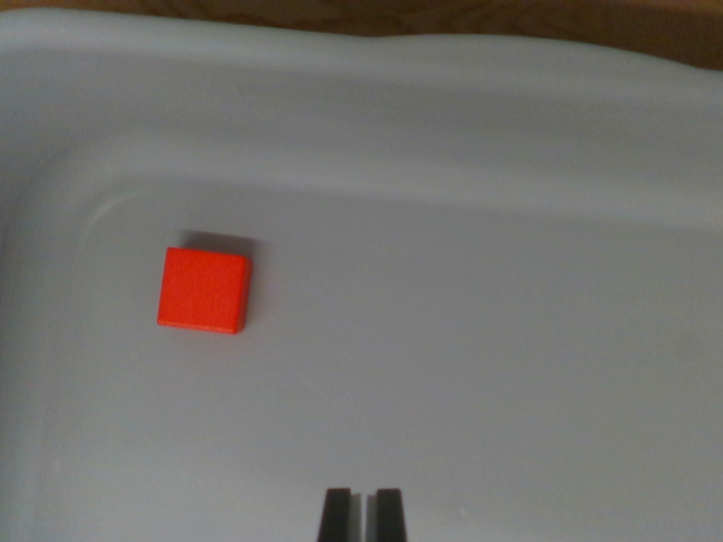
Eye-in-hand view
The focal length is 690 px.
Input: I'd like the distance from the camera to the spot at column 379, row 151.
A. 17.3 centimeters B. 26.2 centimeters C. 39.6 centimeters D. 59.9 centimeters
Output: C
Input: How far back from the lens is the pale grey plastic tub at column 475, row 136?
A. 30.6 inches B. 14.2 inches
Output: B
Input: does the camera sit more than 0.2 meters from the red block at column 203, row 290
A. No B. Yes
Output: B
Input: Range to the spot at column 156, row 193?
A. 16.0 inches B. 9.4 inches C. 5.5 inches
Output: A
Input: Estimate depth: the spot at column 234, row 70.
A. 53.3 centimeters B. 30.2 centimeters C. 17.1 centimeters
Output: B
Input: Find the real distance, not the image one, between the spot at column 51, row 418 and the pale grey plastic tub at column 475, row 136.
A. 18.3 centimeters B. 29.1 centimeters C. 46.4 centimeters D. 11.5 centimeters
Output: B
